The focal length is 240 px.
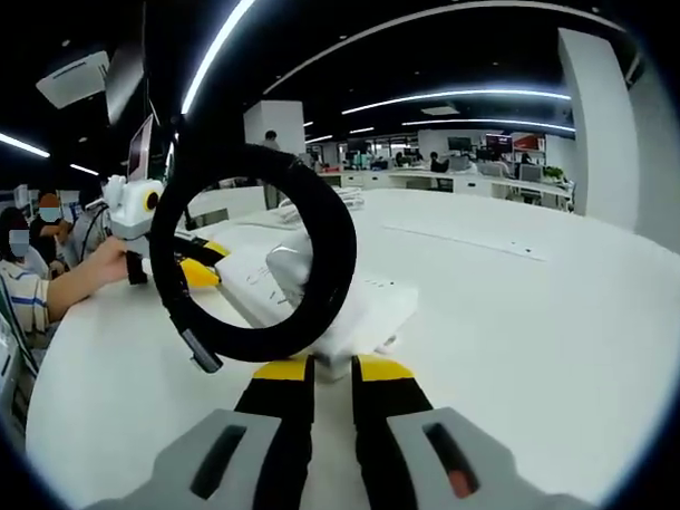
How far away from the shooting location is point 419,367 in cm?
12.3

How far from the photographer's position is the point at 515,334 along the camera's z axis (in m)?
0.129

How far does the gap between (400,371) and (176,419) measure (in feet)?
0.418

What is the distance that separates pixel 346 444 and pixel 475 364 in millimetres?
89

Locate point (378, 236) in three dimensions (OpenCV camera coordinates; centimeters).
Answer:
(6.1, -3.0, 36.9)

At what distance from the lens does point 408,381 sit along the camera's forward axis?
86mm

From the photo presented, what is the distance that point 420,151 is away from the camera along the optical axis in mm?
4967

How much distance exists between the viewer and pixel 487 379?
102mm

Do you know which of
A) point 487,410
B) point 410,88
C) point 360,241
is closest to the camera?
point 487,410

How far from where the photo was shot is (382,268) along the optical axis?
259 millimetres

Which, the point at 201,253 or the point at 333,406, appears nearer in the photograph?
the point at 333,406

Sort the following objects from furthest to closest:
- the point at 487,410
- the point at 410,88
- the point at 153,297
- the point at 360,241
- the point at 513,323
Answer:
the point at 410,88
the point at 360,241
the point at 153,297
the point at 513,323
the point at 487,410

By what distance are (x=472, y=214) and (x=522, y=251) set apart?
0.232 meters

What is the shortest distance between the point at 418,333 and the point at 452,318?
3.2cm

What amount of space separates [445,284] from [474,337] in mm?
81

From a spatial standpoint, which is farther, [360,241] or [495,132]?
[495,132]

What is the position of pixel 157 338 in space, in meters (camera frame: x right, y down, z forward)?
(-0.159, 0.074, 0.151)

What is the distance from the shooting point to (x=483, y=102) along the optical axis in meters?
3.431

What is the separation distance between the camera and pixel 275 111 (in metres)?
4.075

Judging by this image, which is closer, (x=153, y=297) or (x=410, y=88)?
(x=153, y=297)

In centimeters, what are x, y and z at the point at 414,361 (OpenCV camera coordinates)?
(4.6, 6.5, 12.9)

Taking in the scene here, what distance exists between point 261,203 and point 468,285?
2121 mm

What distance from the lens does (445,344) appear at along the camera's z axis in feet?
0.452
